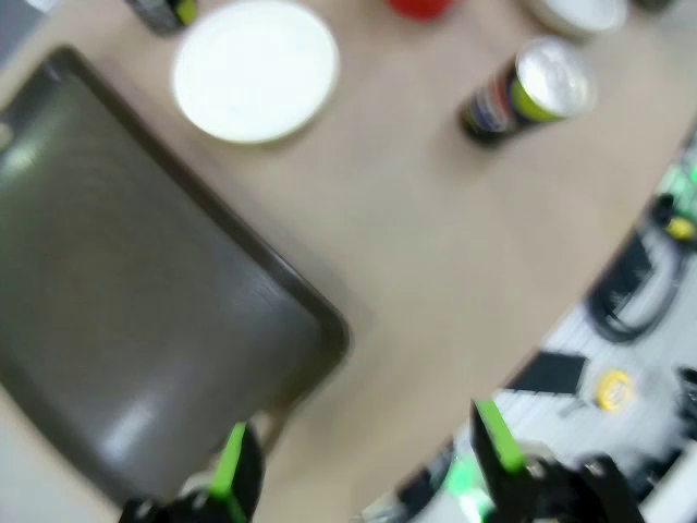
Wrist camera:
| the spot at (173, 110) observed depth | 28 centimetres |
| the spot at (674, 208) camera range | 44 centimetres |
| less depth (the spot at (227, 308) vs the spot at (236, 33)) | the spot at (236, 33) |
